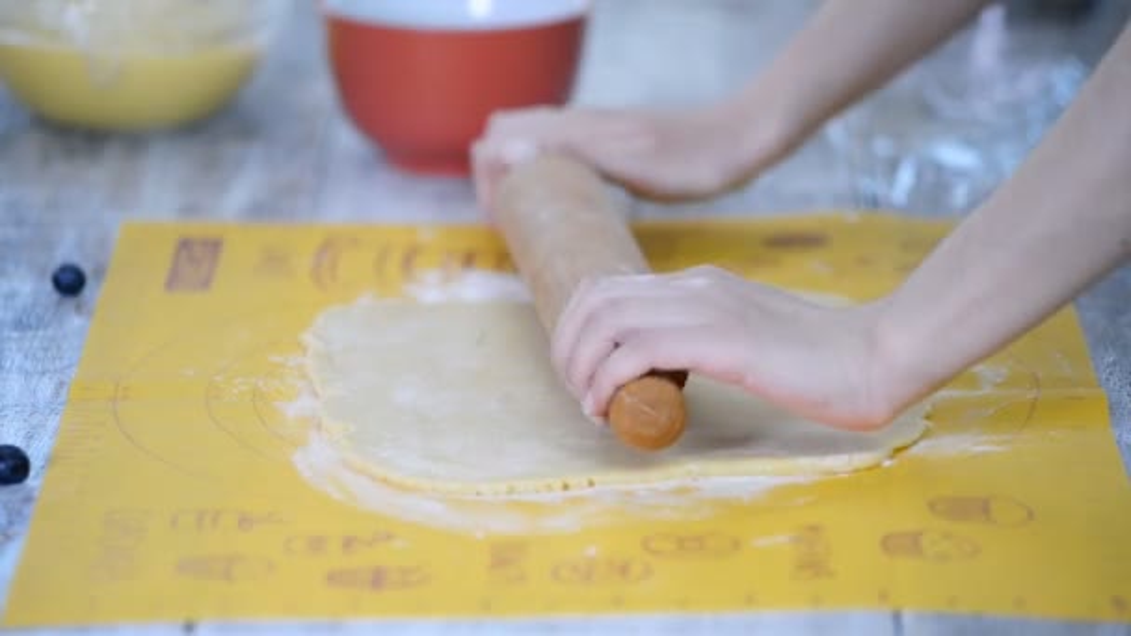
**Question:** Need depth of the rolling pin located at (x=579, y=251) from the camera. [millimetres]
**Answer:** Roughly 1152mm

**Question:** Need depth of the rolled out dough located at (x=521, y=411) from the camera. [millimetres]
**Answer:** Roughly 1113mm

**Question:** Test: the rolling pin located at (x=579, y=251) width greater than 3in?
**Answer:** Nope

